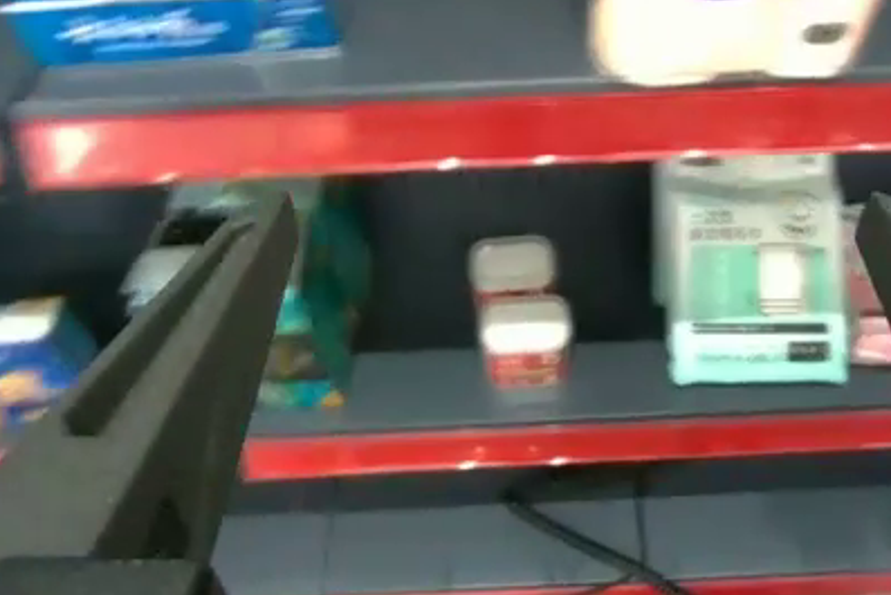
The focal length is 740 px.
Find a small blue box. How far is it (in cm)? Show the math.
Pixel: (225, 7)
Opposite edges: (12, 20), (331, 2)
Span in the image = √((331 - 12)² + (20 - 2)²) = 320 px
Physical span ≈ 17.9 cm
Distance = focal length × physical span / span in the image = 740 × 17.9 / 320 = 41.4 cm
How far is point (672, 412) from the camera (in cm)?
72.1
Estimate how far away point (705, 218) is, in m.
0.73
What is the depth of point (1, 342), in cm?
60.1
